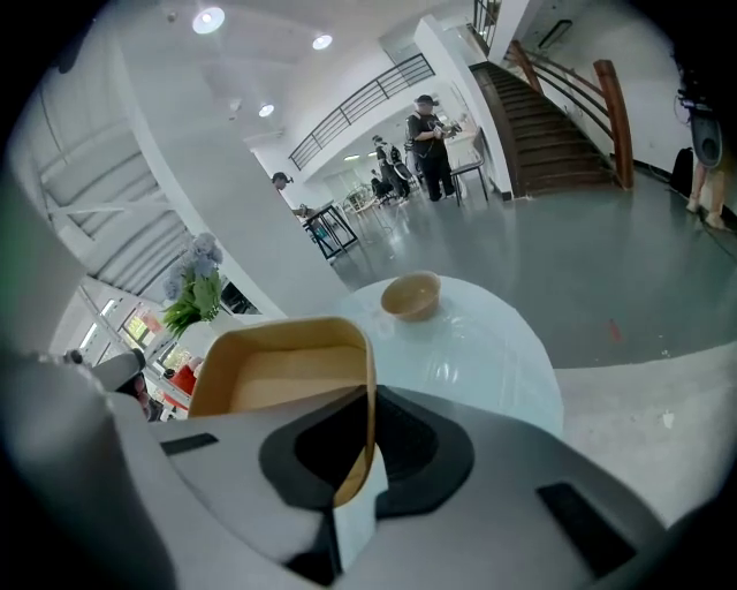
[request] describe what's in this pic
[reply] A gripper holds the edge of a brown open container by a white table with a small brown bowl on it, in a bright hall with people, flowers and a dark staircase behind.
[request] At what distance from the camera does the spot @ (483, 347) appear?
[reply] 21.8cm or so.
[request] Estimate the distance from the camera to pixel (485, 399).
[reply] 16.9cm from the camera.
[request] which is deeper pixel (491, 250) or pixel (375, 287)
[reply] Pixel (491, 250) is the more distant one.
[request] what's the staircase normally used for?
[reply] It's for walking up and down between floors.
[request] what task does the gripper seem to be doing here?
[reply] It seems to be picking up or moving a brown open container at a white table.
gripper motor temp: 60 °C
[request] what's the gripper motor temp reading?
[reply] 60 °C
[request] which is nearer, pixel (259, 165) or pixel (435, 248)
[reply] That would be pixel (259, 165).
